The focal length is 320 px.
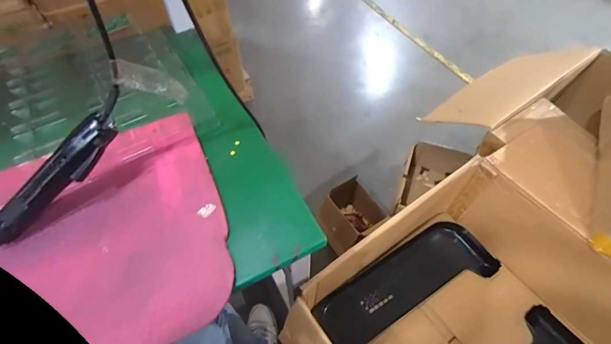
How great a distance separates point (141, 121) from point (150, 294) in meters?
0.296

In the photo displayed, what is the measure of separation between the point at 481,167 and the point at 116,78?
2.589ft

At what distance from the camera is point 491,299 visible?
0.842 meters

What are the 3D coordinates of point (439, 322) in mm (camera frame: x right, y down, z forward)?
(337, 379, 823)

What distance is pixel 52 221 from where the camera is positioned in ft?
1.398

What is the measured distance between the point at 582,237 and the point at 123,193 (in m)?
0.870

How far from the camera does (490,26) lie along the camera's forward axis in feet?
6.678

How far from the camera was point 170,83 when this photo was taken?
1.359 feet

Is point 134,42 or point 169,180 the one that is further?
point 134,42

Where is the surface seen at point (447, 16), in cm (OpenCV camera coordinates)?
(93.9, -102.7, 216.7)

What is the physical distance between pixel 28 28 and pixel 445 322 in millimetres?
1418

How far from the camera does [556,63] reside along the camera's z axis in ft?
3.221

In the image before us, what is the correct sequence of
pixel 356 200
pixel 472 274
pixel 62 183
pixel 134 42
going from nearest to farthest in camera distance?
1. pixel 62 183
2. pixel 134 42
3. pixel 472 274
4. pixel 356 200

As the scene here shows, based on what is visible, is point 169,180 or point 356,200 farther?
point 356,200

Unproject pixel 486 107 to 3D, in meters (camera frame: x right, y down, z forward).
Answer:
(0.525, -0.186, 0.952)

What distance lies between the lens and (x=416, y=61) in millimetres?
1848

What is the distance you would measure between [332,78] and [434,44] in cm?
71.2

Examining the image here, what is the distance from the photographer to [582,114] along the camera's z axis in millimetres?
1111

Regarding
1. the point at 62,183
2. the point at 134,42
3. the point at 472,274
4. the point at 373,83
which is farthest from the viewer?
the point at 373,83

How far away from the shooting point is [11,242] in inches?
16.06

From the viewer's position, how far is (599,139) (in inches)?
33.07

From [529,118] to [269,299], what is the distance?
1051mm

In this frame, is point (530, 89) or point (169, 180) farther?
point (530, 89)
